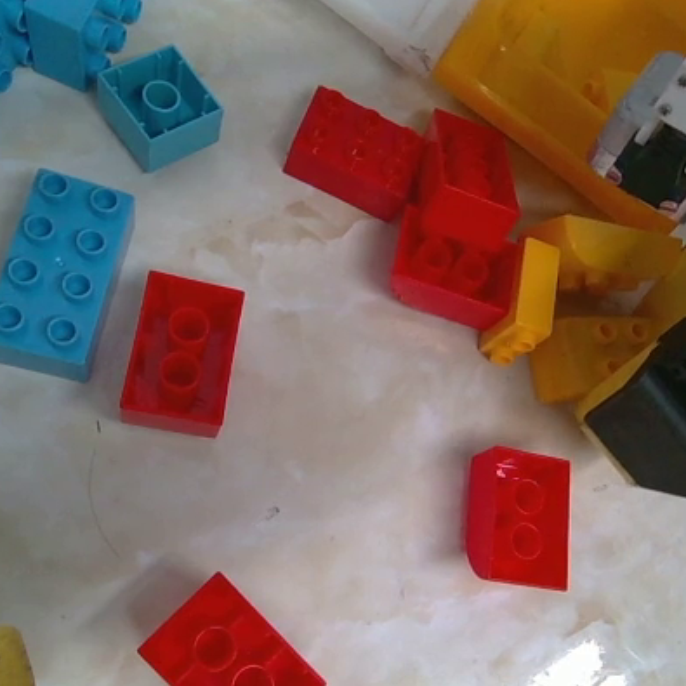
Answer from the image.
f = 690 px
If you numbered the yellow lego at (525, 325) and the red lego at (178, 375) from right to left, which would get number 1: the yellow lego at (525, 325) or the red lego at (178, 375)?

the yellow lego

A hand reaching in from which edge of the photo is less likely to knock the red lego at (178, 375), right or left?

right

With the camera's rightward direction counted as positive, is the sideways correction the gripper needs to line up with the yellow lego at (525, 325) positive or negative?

positive

